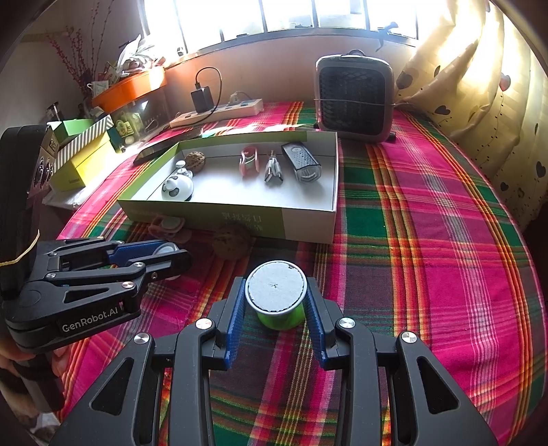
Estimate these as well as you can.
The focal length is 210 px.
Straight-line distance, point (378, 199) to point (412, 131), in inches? 10 in
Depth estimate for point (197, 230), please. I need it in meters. 0.20 m
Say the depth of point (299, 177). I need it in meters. 0.21 m
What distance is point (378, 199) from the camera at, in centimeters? 19 cm
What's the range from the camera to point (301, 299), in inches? 4 in
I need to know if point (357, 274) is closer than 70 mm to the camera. No
